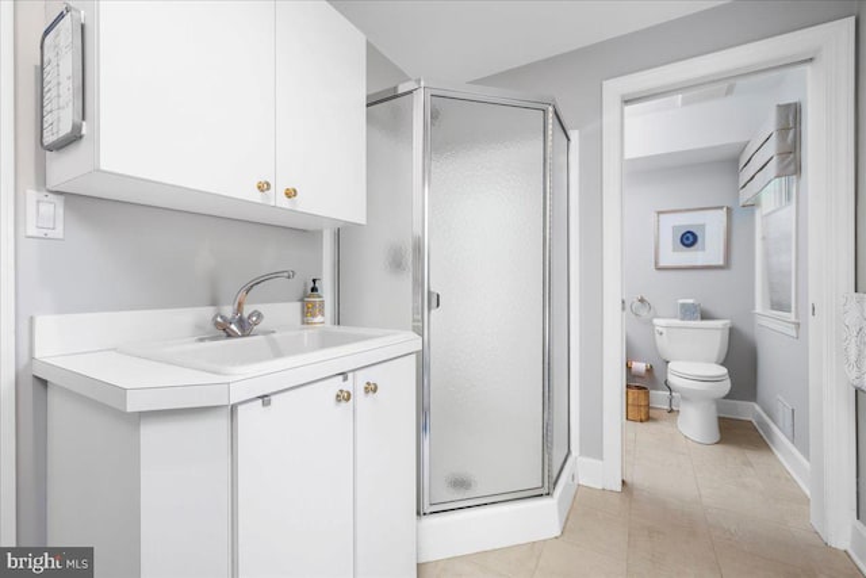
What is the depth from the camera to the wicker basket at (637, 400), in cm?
316.6
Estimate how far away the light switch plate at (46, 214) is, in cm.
98.3
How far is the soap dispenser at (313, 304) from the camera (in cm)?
164.6
